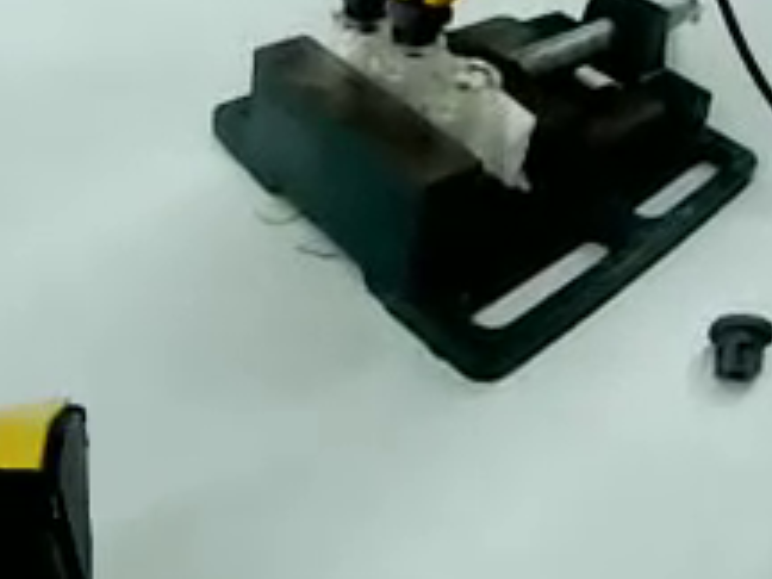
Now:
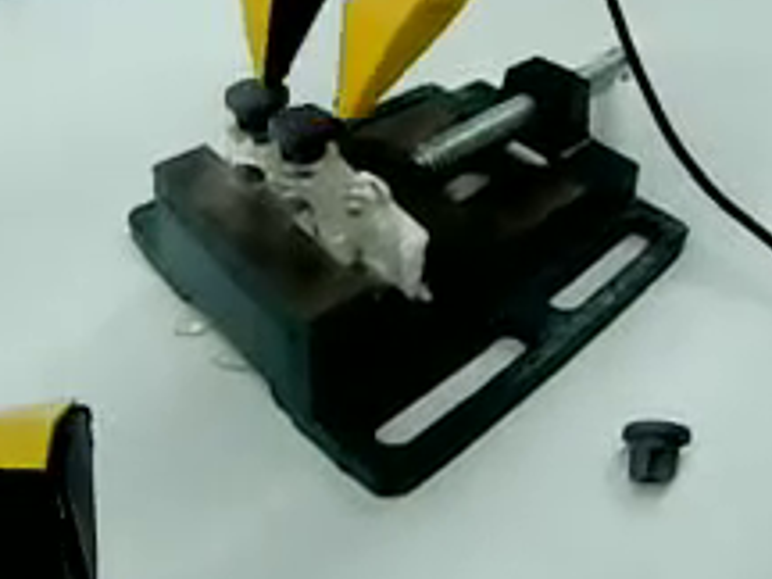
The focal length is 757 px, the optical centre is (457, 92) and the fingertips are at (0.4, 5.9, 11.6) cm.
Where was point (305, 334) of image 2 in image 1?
[414, 203]
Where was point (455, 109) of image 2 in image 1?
[535, 30]
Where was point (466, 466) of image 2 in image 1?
[557, 356]
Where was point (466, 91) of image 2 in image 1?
[540, 20]
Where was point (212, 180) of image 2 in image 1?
[314, 63]
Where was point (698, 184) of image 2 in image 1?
out of view
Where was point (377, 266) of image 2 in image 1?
[479, 152]
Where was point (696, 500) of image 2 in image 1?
out of view
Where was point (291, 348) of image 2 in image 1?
[394, 221]
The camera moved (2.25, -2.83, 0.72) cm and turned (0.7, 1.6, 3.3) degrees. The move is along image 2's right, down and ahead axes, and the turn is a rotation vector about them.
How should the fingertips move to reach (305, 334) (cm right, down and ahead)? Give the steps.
In image 1: (414, 203)
Lens distortion: too large to triangulate
Depth ~ 17.0 cm
Right of the camera ~ -3.6 cm
Down from the camera ~ 5.7 cm
From the fingertips = (right, down, depth) - fingertips = (-3.6, 5.7, 17.0) - (0.4, 5.9, 11.6) = (-4.0, -0.2, 5.4) cm
Between the fingers? no
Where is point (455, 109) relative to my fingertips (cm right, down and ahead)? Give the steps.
In image 1: (535, 30)
Lens distortion: small
Corrected for the turn = (535, 30) rotated by (-0.7, -1.6, -3.3) degrees = (510, 36)
Parallax in y = 36 - 109 = -73 px
Pixels from centre = 36 - 92 = -56 px
Depth = (focal length * move down - pixels from centre * move ahead) / parallax = (757 * (-2.83) - (-56) * 0.72) / (-73) = (-2142.31 - (-40.32)) / (-73) = -2101.99 / (-73) = 28.8 cm
Right of the camera = (x - centre x) * depth / focal length = (455 - 457) * 28.8 / 757 = -0.1 cm
Down from the camera = (y - centre y) * depth / focal length = (109 - 92) * 28.8 / 757 = 0.6 cm
From the fingertips = (right, down, depth) - fingertips = (-0.1, 0.6, 28.8) - (0.4, 5.9, 11.6) = (-0.5, -5.3, 17.2) cm
Between the fingers? no
